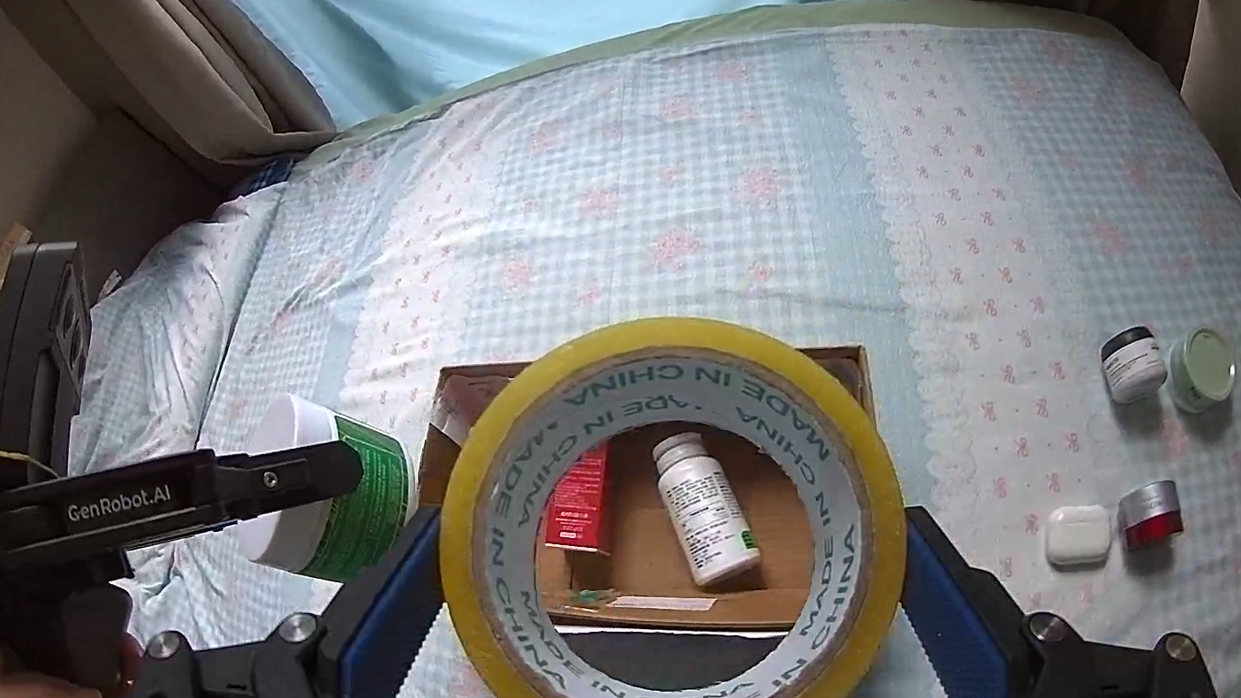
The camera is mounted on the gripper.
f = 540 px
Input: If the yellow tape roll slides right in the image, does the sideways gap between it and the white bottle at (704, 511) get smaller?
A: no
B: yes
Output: B
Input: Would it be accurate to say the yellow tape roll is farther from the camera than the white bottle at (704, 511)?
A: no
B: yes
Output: A
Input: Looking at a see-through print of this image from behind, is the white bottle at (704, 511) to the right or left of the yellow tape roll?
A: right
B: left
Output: B
